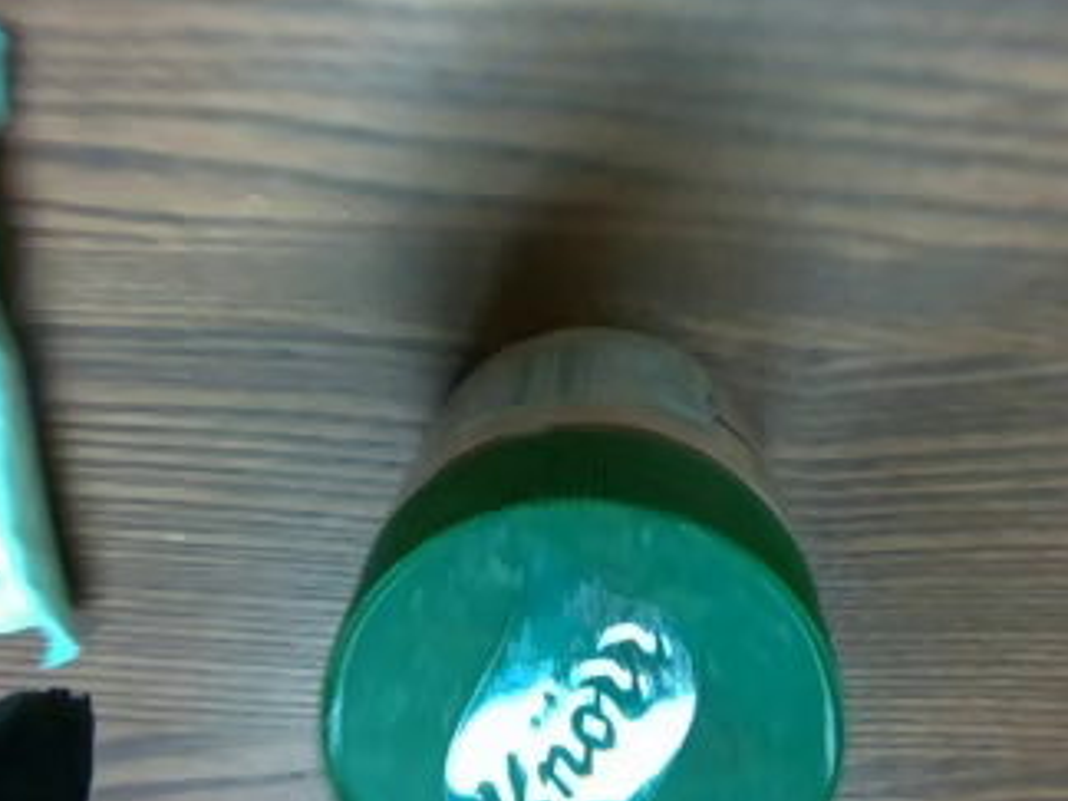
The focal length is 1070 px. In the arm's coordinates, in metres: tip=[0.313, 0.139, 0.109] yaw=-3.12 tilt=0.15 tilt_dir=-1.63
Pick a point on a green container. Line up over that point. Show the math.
Green container: at (588, 680)
Going straight down, the gripper lands at: (594, 601)
Offset right in the image ~ 0.000 m
Offset up in the image ~ -0.010 m
Image right, in the arm's axes = (cos(yaw), sin(yaw)) = (cos(-3.12), sin(-3.12)) = (-1.000, -0.022)
Image up, in the arm's axes = (-sin(yaw), cos(yaw)) = (0.022, -1.000)
Move = offset right * image right + offset up * image up = 0.000 * (-1.000, -0.022) + (-0.010) * (0.022, -1.000) = (0.000, 0.010) m
Target = tip + move = (0.313, 0.139) + (0.000, 0.010) = (0.313, 0.149) m
Distance to move = sqrt(0.000**2 + 0.010**2) = 0.010 m
Lined up before the move (within 0.02 m)? 0.010 < 0.02, so yes
